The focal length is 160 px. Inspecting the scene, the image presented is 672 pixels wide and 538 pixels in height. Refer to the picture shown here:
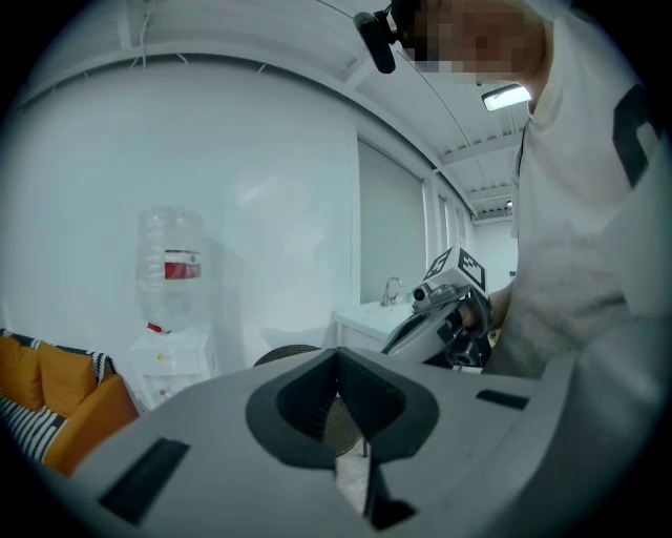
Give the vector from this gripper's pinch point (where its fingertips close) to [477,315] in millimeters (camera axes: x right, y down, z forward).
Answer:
(168, 3, 44)

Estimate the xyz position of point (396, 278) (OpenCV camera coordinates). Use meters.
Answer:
(0.513, 0.070, 1.286)

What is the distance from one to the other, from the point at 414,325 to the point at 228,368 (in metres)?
1.000

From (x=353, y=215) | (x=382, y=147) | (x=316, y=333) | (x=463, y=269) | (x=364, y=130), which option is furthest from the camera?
(x=382, y=147)

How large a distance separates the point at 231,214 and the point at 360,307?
1.081 metres

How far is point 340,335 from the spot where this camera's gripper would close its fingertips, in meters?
1.031

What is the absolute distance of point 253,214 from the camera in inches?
31.92

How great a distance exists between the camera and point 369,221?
1.528 m

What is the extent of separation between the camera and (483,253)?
381.1 cm

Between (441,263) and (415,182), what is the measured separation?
106.67 inches

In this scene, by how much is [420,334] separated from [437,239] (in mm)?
2640

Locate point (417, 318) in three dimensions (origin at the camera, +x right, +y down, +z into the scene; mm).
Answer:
(112, 66, 198)

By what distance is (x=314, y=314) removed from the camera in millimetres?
1024

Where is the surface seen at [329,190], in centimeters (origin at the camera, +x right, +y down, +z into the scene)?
(-4.6, -58.6, 108.8)

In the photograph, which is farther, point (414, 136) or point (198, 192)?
point (414, 136)

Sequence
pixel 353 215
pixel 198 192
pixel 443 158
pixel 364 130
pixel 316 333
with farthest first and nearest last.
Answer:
pixel 443 158 → pixel 364 130 → pixel 353 215 → pixel 316 333 → pixel 198 192

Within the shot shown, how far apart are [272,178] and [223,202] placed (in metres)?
0.331

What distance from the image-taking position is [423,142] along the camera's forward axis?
178.2cm

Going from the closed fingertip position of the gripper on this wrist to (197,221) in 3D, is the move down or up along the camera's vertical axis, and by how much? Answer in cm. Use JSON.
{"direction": "up", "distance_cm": 25.5}

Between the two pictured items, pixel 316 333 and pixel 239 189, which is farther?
pixel 316 333

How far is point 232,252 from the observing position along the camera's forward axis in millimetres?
754

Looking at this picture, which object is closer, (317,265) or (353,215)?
(317,265)

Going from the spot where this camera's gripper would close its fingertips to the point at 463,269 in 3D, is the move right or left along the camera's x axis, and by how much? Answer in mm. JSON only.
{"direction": "right", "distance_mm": 145}

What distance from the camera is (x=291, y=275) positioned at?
938mm

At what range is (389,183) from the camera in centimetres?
177.3

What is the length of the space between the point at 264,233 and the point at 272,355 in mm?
670

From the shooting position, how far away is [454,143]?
5.566ft
